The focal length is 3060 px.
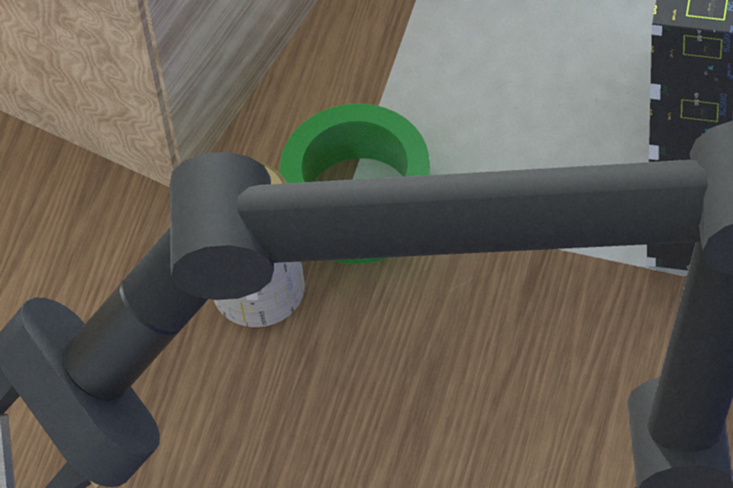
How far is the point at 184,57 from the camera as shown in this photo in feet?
7.015

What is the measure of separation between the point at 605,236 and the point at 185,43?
0.513m

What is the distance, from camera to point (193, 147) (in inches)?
87.32

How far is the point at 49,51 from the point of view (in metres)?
2.165

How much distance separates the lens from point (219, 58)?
2194 mm

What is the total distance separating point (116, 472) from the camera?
72.95 inches

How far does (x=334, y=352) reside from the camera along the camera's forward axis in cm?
215.0

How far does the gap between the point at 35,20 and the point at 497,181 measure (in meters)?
0.524

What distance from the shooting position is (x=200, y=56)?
2163 mm

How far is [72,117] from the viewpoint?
222.9cm

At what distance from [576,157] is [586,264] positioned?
0.092m

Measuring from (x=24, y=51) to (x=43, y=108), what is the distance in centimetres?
6.9

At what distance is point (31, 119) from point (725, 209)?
0.752 m

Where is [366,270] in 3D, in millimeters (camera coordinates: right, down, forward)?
(0, 19, 2185)

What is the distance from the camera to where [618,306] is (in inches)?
84.84

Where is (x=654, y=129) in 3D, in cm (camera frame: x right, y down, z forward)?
(19.1, -7.6, 202.6)

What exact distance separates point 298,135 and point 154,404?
222mm

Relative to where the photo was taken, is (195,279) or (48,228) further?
(48,228)

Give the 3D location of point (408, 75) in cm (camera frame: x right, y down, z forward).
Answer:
(3.2, -12.6, 227.4)

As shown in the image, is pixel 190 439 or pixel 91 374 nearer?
pixel 91 374

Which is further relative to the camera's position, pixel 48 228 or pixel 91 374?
pixel 48 228
